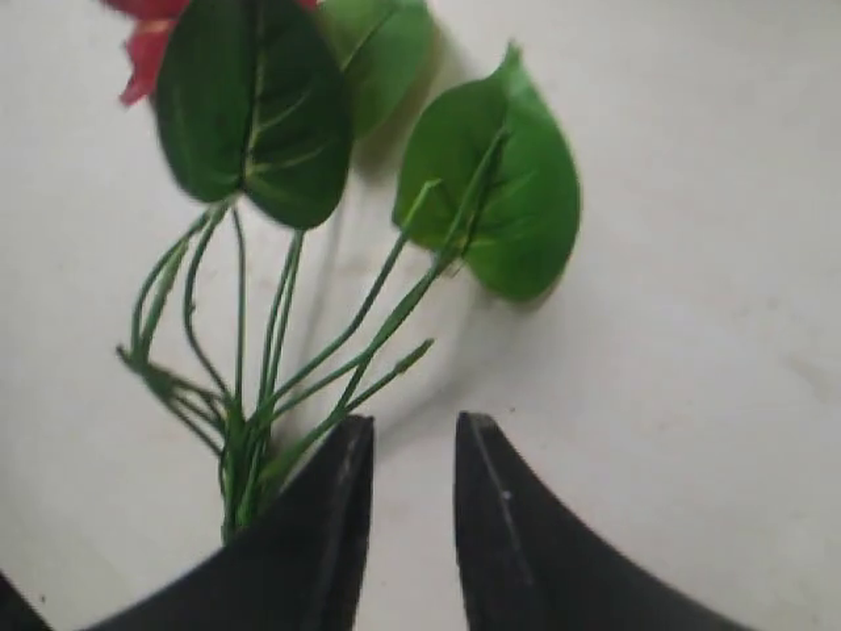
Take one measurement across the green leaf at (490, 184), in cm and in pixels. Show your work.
Actual span ≈ 8.2 cm
Endpoints: (433, 103), (556, 279)
Span in pixels = √((556 − 433)² + (279 − 103)²) = 215 px
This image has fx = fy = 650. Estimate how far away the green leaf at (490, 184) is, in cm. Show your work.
Distance from the camera = focal length × actual span / span in pixels = 650 × 8.2 / 215 = 24.8 cm
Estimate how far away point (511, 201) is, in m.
0.257
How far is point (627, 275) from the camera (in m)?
0.245
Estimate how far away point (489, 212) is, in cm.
25.6
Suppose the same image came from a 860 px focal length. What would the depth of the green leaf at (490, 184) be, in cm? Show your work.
Distance from the camera = focal length × actual span / span in pixels = 860 × 8.2 / 215 = 32.8 cm
